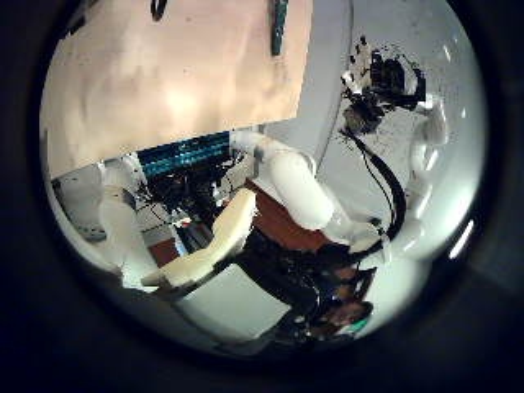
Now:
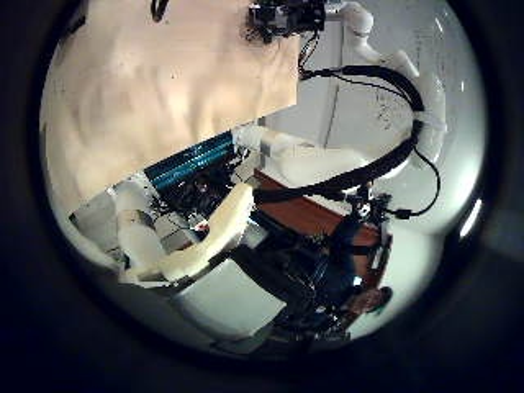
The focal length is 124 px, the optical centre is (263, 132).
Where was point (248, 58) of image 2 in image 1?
[254, 66]
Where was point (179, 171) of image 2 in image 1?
[171, 162]
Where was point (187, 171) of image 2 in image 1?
[179, 164]
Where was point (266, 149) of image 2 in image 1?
[260, 154]
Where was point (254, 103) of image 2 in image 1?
[255, 110]
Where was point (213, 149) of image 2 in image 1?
[208, 148]
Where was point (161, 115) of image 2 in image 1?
[164, 104]
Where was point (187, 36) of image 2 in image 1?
[202, 36]
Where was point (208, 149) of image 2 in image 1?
[204, 146]
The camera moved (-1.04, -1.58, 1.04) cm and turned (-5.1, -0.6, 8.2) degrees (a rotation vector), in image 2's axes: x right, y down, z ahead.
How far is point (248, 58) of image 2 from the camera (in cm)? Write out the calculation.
Match in image 1: (254, 66)
Lens distortion: too large to triangulate
Estimated depth ≈ 36.8 cm
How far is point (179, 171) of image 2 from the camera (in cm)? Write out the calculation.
Match in image 1: (171, 162)
Lens distortion: too large to triangulate
Estimated depth ≈ 34.4 cm
